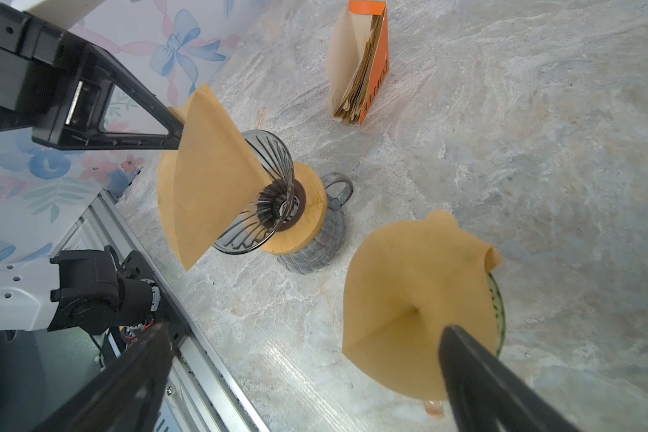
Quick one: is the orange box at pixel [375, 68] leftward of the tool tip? No.
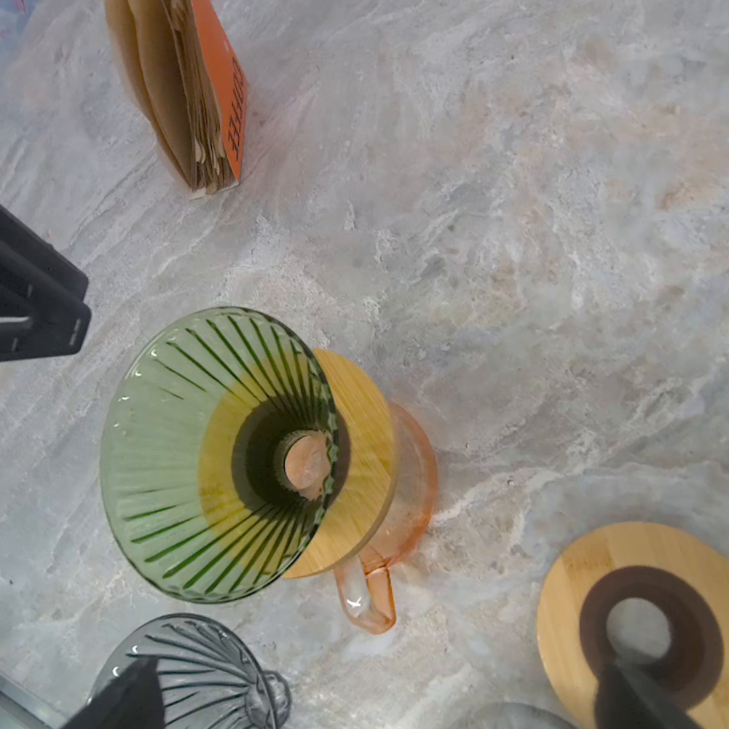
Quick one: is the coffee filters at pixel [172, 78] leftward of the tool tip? Yes.
